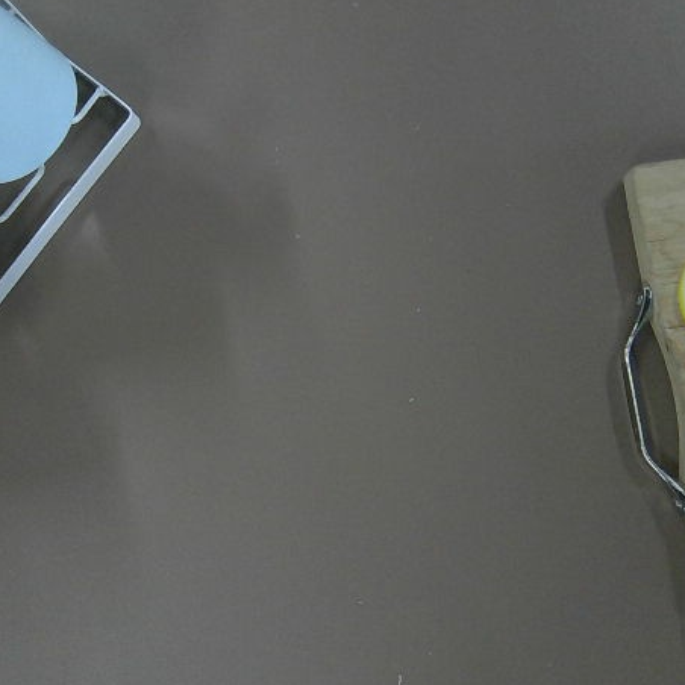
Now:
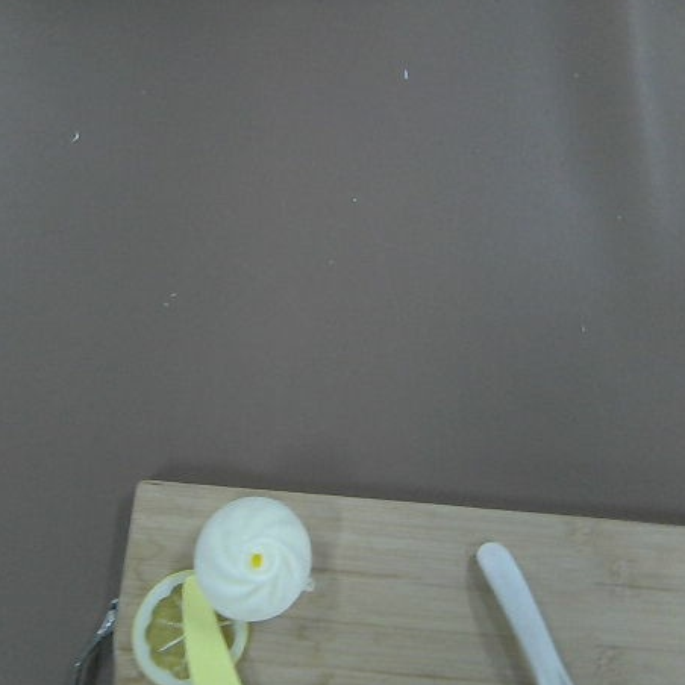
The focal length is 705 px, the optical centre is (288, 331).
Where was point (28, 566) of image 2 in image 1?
[530, 284]
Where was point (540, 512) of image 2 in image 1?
out of view
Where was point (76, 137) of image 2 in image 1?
out of view
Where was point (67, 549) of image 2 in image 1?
[565, 260]
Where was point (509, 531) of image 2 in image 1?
out of view
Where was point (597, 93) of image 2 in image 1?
out of view
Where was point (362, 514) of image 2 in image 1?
out of view
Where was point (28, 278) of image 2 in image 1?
[430, 10]
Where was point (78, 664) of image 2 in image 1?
[613, 363]
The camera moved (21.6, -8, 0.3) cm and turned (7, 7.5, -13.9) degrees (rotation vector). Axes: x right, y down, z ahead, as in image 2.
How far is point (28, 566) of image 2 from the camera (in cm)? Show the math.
Match in image 1: (530, 284)
Lens distortion: small
Corrected for the turn = (530, 284) rotated by (-7, -7.5, 13.9) degrees = (426, 416)
Parallax in x = 426 - 28 = 398 px
Pixels from centre = 426 - 288 = 138 px
Depth = (focal length * move right - pixels from centre * move ahead) / parallax = (705 * 21.6 - 138 * 0.3) / 398 = (15228 - 41.4) / 398 = 15186.6 / 398 = 38.2 cm
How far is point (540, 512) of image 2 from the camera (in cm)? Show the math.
Match in image 1: out of view, so can't triangulate
Estimated depth ≈ 40.0 cm
